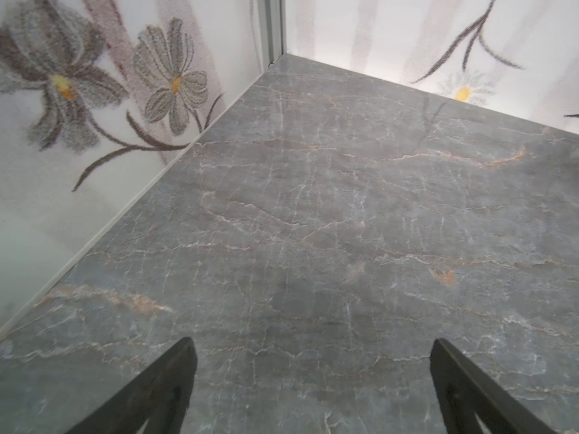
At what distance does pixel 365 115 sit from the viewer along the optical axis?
308 millimetres

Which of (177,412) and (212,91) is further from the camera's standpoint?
(212,91)

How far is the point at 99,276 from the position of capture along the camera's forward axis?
0.200 meters

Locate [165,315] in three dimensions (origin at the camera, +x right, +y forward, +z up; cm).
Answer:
(-8.8, 18.2, -6.6)

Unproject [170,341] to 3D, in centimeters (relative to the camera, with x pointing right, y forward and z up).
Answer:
(-8.0, 17.3, -7.9)

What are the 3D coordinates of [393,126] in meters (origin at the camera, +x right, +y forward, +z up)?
(0.132, 0.297, 0.108)

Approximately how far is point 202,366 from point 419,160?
0.273m

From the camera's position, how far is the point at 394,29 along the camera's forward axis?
335mm

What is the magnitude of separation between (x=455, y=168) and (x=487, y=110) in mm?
145

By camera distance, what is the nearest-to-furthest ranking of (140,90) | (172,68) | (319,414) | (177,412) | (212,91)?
(177,412) → (319,414) → (140,90) → (172,68) → (212,91)

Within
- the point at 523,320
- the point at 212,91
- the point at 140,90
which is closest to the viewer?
the point at 523,320

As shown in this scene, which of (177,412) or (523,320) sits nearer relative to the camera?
(177,412)

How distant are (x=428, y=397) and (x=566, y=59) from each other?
1.354 ft

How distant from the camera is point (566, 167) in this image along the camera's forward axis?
0.846 feet

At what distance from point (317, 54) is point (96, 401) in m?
0.463

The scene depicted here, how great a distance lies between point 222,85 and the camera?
0.337 m

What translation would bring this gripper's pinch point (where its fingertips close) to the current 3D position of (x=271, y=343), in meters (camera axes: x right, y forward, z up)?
(-0.020, 0.075, -0.032)

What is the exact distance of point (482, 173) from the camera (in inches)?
9.97

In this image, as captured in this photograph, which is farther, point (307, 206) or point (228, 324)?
point (307, 206)

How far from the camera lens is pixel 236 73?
0.350 meters

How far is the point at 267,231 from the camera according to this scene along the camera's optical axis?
0.712 feet

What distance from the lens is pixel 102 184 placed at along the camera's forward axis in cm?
24.7

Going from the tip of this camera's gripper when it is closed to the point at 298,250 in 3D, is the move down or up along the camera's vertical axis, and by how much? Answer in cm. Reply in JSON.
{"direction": "up", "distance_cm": 2.3}

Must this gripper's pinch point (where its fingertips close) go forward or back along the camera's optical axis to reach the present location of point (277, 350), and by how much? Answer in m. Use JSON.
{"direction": "forward", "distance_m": 0.072}

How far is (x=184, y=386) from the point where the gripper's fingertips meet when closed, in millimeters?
52

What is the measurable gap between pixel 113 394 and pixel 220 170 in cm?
18.1

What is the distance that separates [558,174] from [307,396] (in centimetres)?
35.0
